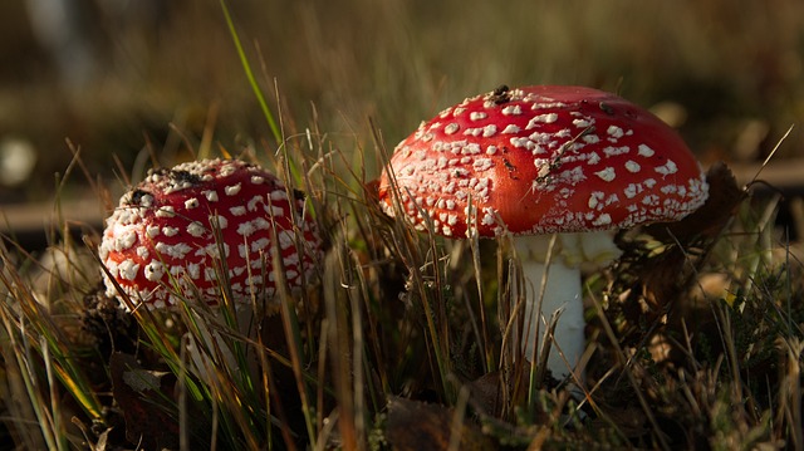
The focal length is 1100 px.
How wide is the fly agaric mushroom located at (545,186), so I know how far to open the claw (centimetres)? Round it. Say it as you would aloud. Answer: ten centimetres
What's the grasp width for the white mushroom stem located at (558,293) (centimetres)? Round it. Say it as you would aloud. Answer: two centimetres
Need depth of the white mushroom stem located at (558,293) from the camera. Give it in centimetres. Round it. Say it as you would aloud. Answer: thirty-nine centimetres
